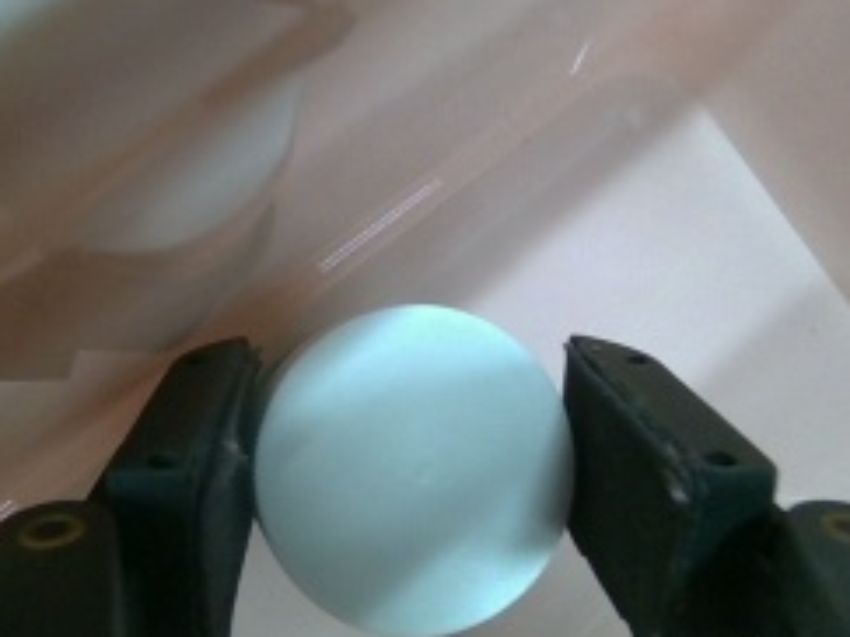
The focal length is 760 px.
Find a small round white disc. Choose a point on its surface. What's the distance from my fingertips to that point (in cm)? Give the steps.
Where the fingertips would meet: pixel (400, 400), depth ≈ 11.4 cm
Small round white disc: pixel (414, 442), depth ≈ 7.5 cm
Forward = object depth − fingertip depth = 7.5 − 11.4 = -3.9 cm
Right of the fingertips ≈ -0.2 cm
Down from the fingertips ≈ 0.2 cm
Distance = √(forward² + right² + down²) = √((-3.9)² + (-0.2)² + 0.2²) = 3.9 cm
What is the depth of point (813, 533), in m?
0.07
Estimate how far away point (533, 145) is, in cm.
15.3
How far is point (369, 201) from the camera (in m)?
0.15
